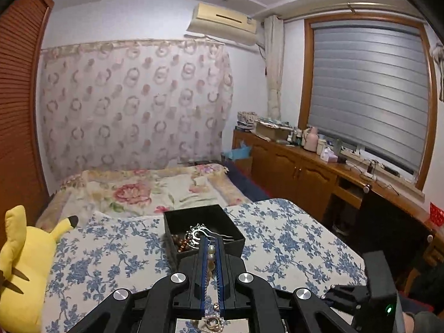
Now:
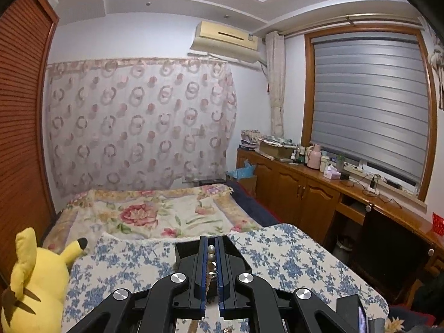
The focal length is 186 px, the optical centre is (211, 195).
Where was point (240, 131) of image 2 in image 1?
[236, 113]
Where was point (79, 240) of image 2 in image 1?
[70, 217]
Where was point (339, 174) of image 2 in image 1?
[336, 157]
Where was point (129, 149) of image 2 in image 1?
[124, 130]
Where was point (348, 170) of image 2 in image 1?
[346, 154]
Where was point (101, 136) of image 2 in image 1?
[95, 117]
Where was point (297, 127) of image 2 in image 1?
[294, 110]
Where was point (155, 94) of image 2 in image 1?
[151, 75]
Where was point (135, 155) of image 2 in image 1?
[129, 135]
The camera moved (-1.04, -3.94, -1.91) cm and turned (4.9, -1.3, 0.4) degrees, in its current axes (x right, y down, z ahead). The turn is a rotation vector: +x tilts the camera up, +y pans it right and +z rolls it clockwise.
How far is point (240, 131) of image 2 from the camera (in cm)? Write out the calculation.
In image 1: (236, 113)
Lens distortion: too large to triangulate
Depth by eye ≈ 235.7 cm
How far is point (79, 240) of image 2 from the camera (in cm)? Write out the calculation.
In image 1: (70, 217)
Lens distortion: too large to triangulate
Depth by eye ≈ 59.3 cm
